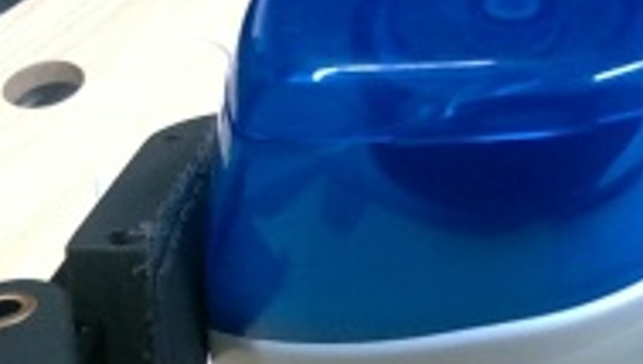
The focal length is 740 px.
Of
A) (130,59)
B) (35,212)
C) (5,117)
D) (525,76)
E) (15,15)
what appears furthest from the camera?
(15,15)

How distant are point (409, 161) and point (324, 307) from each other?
0.058ft

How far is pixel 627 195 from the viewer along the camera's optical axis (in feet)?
0.21

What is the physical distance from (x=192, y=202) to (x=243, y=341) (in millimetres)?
16

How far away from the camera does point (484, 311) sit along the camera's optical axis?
0.07 meters

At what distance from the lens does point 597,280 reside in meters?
0.07

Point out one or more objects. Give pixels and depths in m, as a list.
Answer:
- blue cap (491, 93): 0.060 m

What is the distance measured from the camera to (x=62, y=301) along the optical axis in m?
0.07

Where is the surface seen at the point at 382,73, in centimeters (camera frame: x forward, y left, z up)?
(6.2, -0.5, 0.9)

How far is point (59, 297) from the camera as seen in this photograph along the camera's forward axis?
0.230ft

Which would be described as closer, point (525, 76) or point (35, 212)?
point (525, 76)

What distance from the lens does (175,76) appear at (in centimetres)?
48.1

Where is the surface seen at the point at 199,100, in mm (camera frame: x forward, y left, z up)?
(465, 76, 52)

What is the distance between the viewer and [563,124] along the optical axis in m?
0.06

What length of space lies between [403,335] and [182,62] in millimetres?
443

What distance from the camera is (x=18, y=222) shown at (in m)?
0.40

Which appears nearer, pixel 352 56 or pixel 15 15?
pixel 352 56
